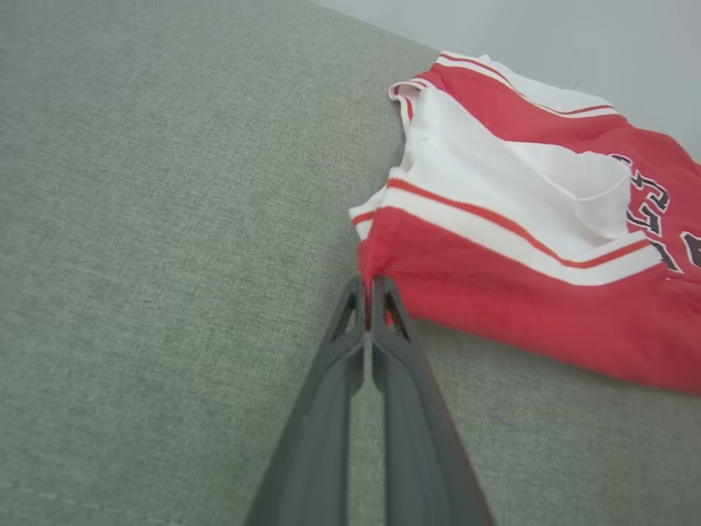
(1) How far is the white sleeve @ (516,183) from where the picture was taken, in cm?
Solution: The camera is 15.6cm from the white sleeve @ (516,183).
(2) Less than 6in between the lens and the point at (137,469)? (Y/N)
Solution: Y.
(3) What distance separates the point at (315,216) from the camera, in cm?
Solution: I'd say 14.8cm.
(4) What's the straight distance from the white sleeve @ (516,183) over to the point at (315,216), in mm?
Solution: 91mm
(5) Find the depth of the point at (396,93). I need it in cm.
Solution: It's roughly 22.0cm from the lens.
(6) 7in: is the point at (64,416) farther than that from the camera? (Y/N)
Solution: N.
